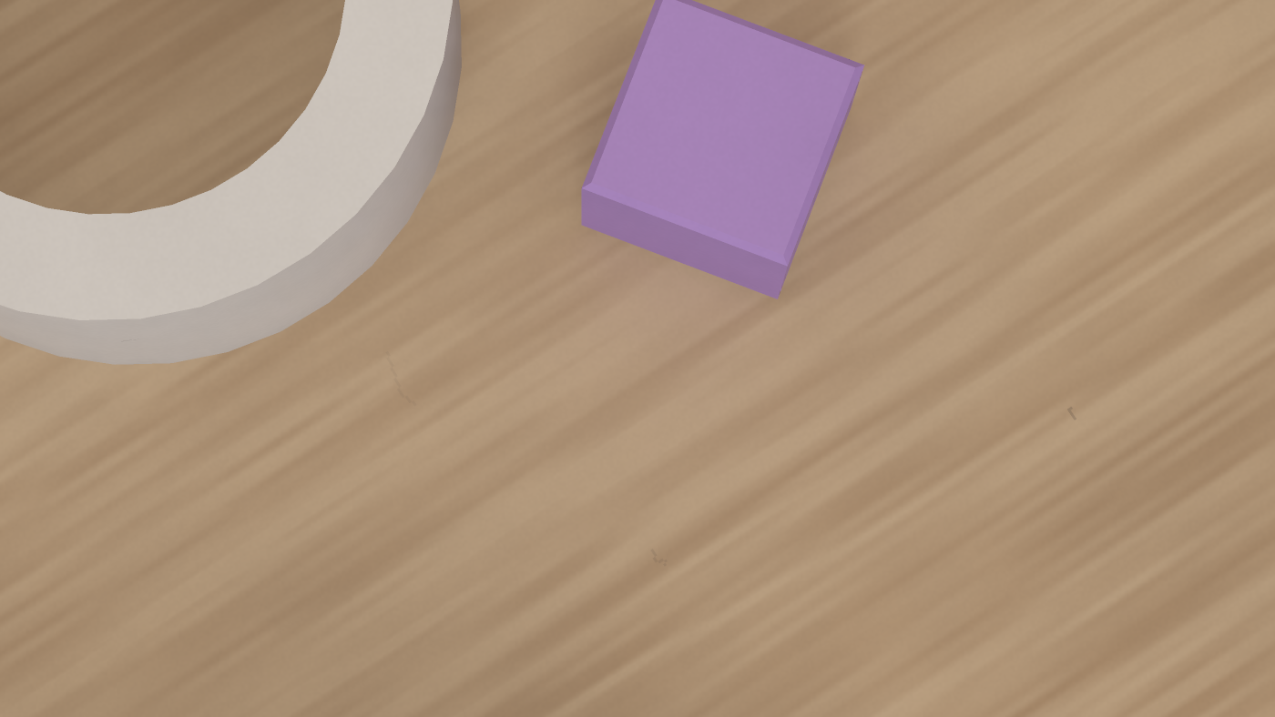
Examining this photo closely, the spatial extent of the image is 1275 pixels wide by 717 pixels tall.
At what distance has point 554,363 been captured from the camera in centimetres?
67.8

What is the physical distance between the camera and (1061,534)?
0.67 meters

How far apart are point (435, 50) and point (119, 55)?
74 mm

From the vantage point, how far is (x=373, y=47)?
63.6cm

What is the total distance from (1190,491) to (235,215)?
0.554 ft

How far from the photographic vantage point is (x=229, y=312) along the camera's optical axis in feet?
2.11

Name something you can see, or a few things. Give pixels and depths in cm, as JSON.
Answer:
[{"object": "block", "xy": [719, 144], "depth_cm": 64.7}]

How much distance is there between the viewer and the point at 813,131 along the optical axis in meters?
0.65

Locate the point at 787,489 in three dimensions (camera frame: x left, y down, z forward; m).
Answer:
(-0.025, 0.022, 0.675)

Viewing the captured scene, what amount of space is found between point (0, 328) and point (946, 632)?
16.6cm

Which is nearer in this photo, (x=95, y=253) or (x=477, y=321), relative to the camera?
(x=95, y=253)

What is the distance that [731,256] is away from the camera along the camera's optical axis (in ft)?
2.15

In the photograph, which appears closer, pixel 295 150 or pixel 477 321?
pixel 295 150

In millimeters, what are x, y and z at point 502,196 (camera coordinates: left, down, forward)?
(23, -27, 682)

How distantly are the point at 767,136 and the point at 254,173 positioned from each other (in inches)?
3.27

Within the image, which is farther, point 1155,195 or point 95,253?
point 1155,195

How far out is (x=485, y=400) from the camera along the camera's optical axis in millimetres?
676

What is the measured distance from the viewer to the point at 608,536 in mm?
673
